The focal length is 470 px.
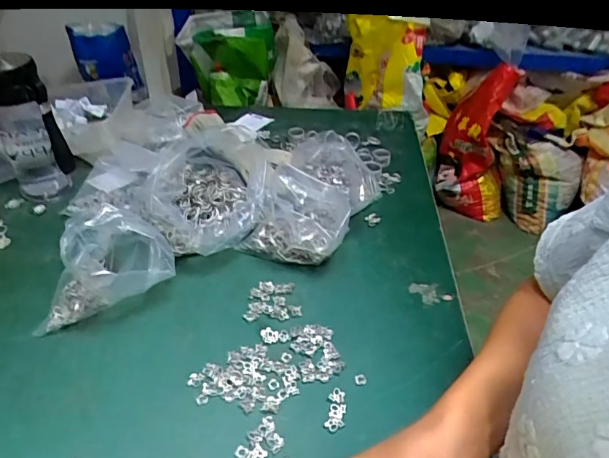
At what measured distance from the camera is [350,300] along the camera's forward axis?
20.28 inches

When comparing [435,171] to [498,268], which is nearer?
[498,268]

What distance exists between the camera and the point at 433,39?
159.0 centimetres

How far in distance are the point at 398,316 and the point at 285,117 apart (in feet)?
1.545

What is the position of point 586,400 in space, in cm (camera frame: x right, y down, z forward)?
(12.7, 7.7, 21.3)

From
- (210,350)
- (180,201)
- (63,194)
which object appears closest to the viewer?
(210,350)

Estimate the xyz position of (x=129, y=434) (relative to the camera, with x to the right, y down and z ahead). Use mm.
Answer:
(-147, 172, 395)

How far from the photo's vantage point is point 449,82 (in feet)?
5.768

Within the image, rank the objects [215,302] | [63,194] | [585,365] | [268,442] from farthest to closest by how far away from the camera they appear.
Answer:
[63,194] > [215,302] > [268,442] > [585,365]

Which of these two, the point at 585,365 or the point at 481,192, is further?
the point at 481,192

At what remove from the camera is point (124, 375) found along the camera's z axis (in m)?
0.437

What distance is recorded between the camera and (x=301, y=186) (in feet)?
1.788

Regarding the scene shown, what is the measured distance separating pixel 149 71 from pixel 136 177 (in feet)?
0.754

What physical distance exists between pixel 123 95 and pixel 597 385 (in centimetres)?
74.3

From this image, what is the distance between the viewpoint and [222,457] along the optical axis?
0.380 metres

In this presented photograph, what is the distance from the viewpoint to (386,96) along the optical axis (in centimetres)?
165.4

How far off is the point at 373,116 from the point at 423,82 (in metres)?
0.882

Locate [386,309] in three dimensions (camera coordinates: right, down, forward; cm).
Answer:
(8.8, 8.6, 50.7)

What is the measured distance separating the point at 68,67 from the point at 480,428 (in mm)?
2260

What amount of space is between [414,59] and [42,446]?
150.0 centimetres

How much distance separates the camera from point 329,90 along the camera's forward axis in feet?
6.270

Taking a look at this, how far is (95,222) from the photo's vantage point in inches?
17.96
